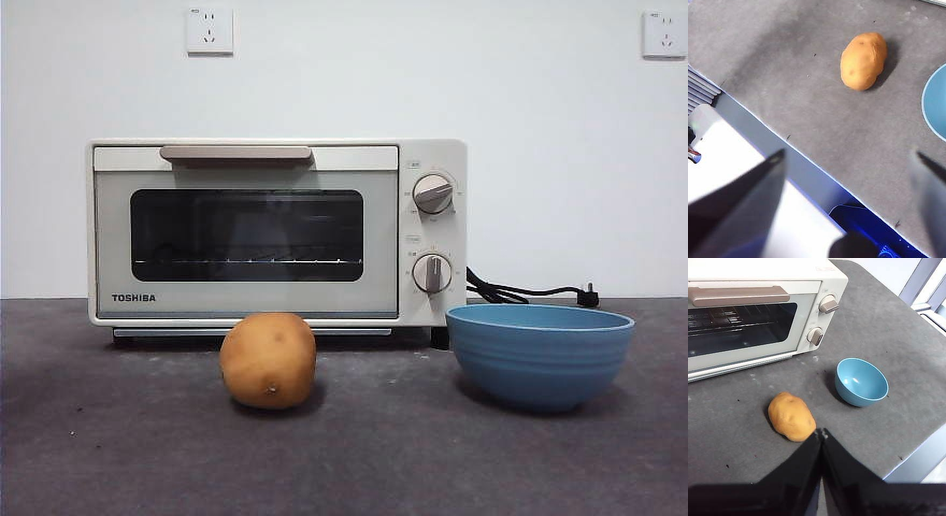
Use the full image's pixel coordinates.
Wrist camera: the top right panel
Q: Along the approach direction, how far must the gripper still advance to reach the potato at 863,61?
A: 30.4 cm
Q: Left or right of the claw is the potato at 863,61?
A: right
